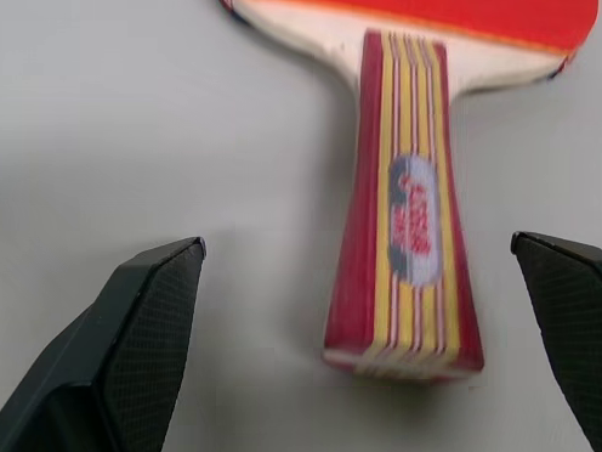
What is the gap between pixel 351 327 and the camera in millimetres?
101

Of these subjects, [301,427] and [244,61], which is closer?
[301,427]

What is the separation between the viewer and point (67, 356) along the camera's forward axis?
0.062 metres

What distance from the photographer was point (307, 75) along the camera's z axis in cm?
16.4

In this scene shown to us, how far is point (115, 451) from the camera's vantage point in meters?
0.064

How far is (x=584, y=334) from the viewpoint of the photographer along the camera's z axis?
0.256ft

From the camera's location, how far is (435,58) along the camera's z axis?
14.4 centimetres

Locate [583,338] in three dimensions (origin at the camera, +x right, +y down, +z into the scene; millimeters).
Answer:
(47, 19, 79)

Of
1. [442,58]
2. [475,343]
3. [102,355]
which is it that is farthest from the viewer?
[442,58]

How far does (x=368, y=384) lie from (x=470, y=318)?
1.20 inches

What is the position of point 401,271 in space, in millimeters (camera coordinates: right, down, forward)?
(22, 10, 106)

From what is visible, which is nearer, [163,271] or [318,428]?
[163,271]

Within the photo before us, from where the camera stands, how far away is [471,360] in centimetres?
10.3

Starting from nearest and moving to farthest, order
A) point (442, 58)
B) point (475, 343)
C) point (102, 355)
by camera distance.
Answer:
1. point (102, 355)
2. point (475, 343)
3. point (442, 58)

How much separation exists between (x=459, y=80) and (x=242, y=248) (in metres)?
0.089

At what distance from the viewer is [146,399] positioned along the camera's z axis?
7.1cm

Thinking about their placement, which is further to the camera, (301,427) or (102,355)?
(301,427)

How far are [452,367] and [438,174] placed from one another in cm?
4.7

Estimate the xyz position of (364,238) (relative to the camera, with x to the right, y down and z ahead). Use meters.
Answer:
(0.015, 0.003, 0.111)

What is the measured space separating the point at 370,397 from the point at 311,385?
1.5 centimetres

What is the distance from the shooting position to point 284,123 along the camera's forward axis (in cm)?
15.2

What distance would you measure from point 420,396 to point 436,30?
113 mm

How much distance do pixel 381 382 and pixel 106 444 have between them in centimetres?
7.2
